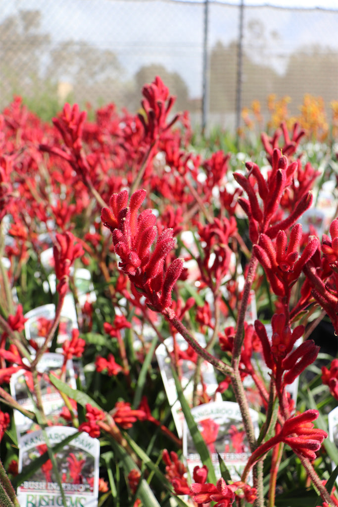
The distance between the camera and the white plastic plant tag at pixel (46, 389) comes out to 681mm.
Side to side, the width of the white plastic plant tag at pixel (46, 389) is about 61mm.
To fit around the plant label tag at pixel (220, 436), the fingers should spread 69mm.
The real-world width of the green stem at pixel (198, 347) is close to 5mm.
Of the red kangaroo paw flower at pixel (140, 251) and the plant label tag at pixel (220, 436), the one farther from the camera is the plant label tag.
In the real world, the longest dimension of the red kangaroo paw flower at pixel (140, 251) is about 79mm.
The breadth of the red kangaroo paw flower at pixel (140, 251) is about 38mm.
